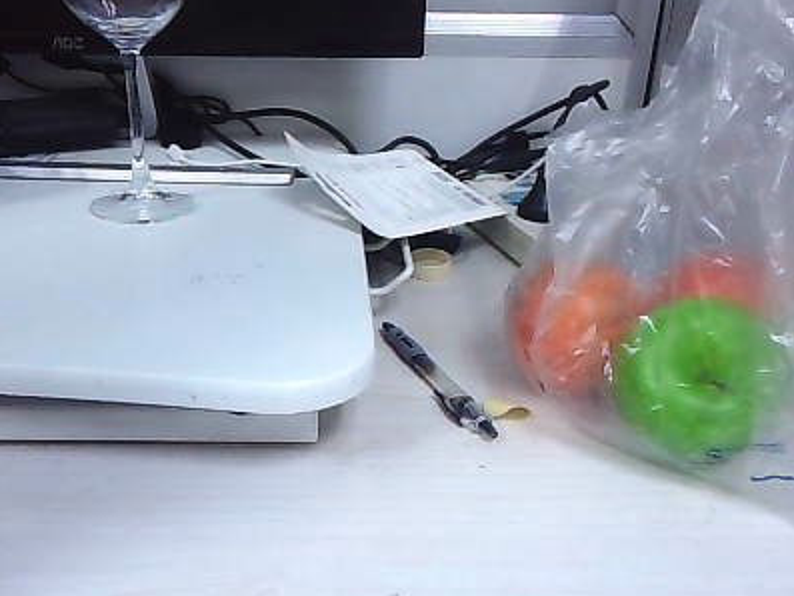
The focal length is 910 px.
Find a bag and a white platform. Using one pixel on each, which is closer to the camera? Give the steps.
Bag: pixel (665, 319), depth ≈ 44.8 cm
White platform: pixel (233, 305), depth ≈ 49.9 cm
Compare the depths: 44.8 < 49.9
Closer: bag
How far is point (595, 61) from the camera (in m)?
0.807
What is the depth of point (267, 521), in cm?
42.1
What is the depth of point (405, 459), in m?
0.470
